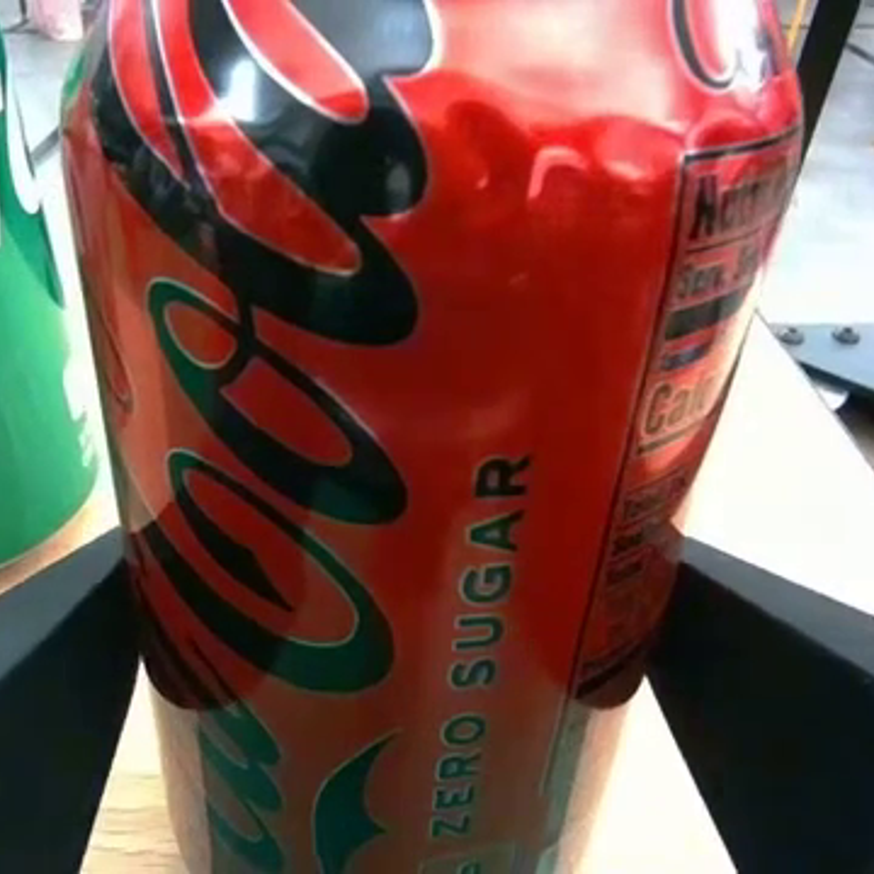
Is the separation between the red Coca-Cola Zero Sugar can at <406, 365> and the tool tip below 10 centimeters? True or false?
True
